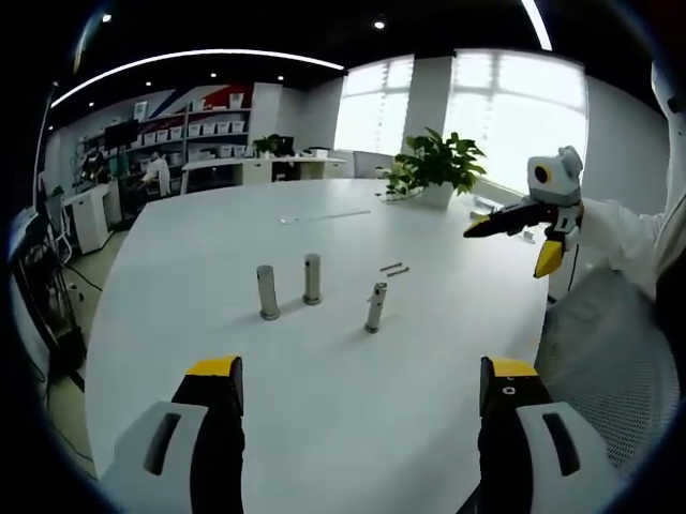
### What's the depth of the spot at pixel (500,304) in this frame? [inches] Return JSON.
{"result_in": 13.4}

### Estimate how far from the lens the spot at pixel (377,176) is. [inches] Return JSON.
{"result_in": 70.0}

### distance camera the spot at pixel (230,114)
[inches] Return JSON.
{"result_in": 139.2}

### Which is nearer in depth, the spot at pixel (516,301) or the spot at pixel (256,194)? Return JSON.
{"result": "spot at pixel (516,301)"}

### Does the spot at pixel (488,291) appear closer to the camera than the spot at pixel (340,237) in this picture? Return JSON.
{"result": true}

